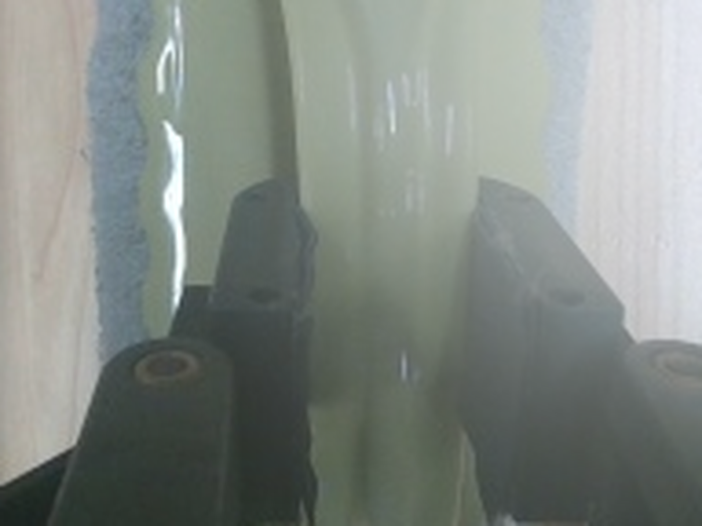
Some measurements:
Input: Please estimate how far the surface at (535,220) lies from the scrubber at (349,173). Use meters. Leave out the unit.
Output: 0.023
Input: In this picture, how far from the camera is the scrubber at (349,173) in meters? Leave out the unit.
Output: 0.094
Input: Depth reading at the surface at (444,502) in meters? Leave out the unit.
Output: 0.101
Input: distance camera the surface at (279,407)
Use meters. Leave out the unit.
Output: 0.079
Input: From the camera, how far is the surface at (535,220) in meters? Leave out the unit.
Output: 0.095
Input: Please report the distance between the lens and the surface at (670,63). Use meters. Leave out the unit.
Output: 0.192
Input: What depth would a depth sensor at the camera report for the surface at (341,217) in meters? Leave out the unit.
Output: 0.095
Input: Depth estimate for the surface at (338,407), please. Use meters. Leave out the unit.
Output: 0.098
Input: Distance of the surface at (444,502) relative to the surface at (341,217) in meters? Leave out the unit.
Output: 0.038
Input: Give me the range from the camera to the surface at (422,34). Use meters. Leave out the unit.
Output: 0.094
